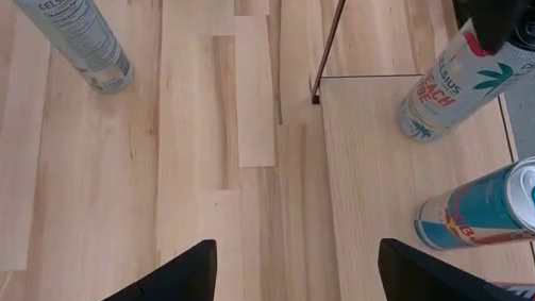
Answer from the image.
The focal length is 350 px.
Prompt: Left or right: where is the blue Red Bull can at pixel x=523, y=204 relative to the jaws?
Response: Right.

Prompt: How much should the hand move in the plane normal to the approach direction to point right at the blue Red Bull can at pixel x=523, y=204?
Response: Right: 14.9 cm; down: 2.8 cm.

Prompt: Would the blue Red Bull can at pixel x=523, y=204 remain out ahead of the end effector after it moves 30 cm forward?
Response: No.

